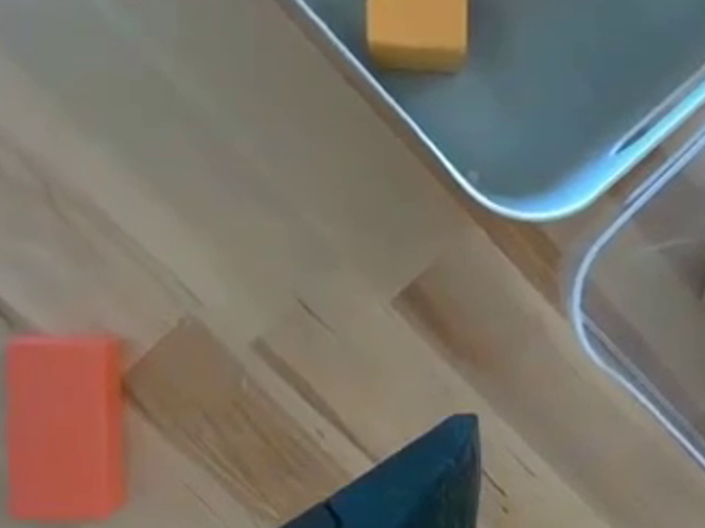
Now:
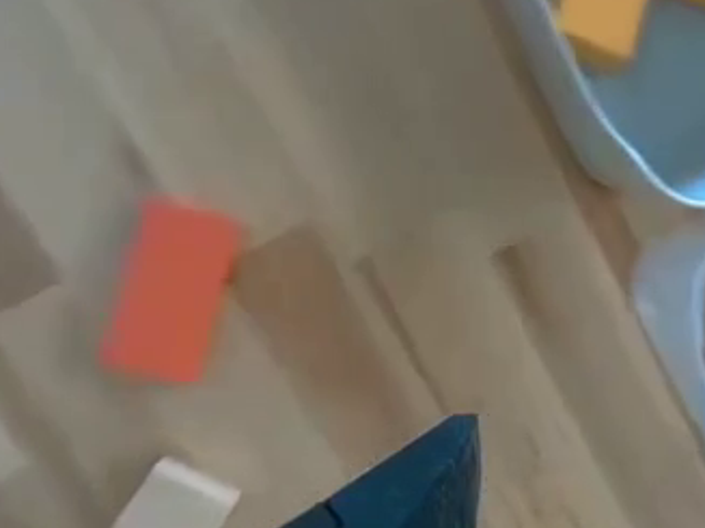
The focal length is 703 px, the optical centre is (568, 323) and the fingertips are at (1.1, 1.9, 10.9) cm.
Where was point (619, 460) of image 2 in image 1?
[597, 478]
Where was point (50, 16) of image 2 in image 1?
out of view
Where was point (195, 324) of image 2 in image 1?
[93, 455]
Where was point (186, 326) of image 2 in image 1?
[84, 459]
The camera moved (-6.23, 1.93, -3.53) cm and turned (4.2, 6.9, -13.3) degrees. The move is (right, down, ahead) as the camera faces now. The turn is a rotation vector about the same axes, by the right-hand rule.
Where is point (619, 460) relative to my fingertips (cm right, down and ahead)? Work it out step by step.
Same point in image 1: (597, 478)
Lens distortion: small
Corrected for the turn = (597, 478) rotated by (-4.2, -6.9, 13.3) degrees = (469, 526)
Shift in x = 469 − 619 = -150 px
Pixels from centre = 469 − 568 = -99 px
Depth = (focal length × move right − pixels from centre × move ahead) / shift = (703 × (-6.23) − (-99) × (-3.53)) / (-150) = (-4379.69 − 349.47) / (-150) = -4729.16 / (-150) = 31.5 cm
Right of the camera = (x − centre x) × depth / focal length = (619 − 568) × 31.5 / 703 = 2.3 cm
Down from the camera = (y − centre y) × depth / focal length = (460 − 323) × 31.5 / 703 = 6.1 cm
Offset = (right, down, depth) − fingertips = (2.3, 6.1, 31.5) − (1.1, 1.9, 10.9) = (1.2, 4.2, 20.6) cm
Would the fingertips close on that exact spot? no
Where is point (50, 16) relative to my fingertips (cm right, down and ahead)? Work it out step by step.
Same point in image 1: out of view, so can't triangulate
Depth by eye ≈ 23.3 cm
Right of the camera ≈ -17.5 cm
Down from the camera ≈ -10.4 cm
Offset = (right, down, depth) − fingertips = (-17.5, -10.4, 23.3) − (1.1, 1.9, 10.9) = (-18.6, -12.3, 12.4) cm
Would the fingertips close on that exact spot? no
